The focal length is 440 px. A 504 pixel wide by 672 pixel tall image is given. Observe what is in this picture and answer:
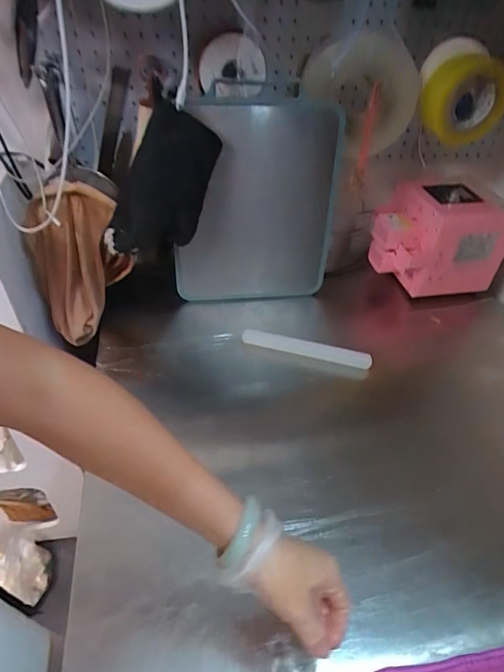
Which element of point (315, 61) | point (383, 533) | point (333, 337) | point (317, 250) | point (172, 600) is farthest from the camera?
point (333, 337)

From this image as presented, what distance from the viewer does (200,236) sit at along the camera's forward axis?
77.4cm

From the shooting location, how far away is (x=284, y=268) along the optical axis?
86.6 cm

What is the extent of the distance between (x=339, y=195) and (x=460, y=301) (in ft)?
1.129

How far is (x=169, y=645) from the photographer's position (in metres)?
0.448

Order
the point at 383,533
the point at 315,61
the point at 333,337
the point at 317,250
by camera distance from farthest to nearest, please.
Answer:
the point at 333,337 > the point at 317,250 > the point at 315,61 > the point at 383,533

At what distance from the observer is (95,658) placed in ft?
1.432

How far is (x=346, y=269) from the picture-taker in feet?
3.121

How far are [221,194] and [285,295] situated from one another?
248 mm

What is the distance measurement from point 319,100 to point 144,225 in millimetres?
371

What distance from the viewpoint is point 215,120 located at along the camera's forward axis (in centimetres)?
63.9

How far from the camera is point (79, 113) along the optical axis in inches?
29.67

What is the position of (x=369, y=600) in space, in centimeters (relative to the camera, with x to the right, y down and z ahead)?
(13.0, 29.1, 48.4)

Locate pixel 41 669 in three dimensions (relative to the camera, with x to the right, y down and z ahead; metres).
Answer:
(-0.254, 0.402, 0.530)

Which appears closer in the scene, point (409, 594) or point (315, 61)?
point (409, 594)

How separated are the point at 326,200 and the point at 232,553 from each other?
62.0 centimetres

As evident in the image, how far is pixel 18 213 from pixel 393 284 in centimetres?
72.9

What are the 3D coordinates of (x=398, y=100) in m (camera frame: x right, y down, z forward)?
(0.224, -0.361, 0.672)

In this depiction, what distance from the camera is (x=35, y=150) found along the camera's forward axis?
0.770 m

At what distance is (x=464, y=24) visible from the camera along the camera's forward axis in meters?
0.770

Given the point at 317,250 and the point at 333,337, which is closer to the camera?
the point at 317,250

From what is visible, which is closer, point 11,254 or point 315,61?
point 315,61

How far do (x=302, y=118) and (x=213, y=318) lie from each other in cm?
40.4
